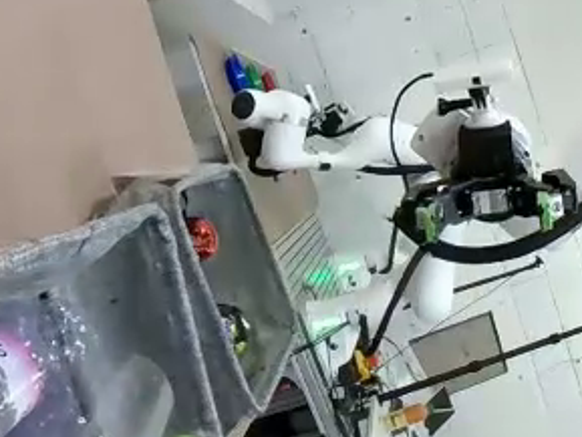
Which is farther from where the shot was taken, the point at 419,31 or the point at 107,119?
the point at 419,31

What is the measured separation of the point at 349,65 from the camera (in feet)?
11.183

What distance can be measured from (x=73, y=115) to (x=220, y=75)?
149.5 centimetres

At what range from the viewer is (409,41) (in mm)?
3339

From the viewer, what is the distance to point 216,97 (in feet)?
6.410

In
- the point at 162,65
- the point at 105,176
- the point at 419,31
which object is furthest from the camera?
the point at 419,31

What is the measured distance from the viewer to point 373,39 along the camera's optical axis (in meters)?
3.365

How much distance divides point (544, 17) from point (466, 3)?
380 millimetres

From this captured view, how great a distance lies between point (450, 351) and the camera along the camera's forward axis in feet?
8.842

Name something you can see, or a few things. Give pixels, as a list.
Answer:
- red can (204, 238)

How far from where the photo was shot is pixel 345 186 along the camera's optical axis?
3.347m

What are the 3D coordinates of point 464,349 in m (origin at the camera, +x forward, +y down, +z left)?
(2.673, 0.497, -0.650)

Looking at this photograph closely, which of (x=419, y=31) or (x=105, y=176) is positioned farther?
(x=419, y=31)

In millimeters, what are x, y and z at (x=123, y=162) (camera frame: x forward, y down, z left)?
(754, -59, 177)

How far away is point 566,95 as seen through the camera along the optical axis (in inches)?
128.70

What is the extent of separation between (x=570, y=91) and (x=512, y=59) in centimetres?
32.5

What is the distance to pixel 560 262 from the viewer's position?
3.375 metres

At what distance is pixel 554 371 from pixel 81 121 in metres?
3.248
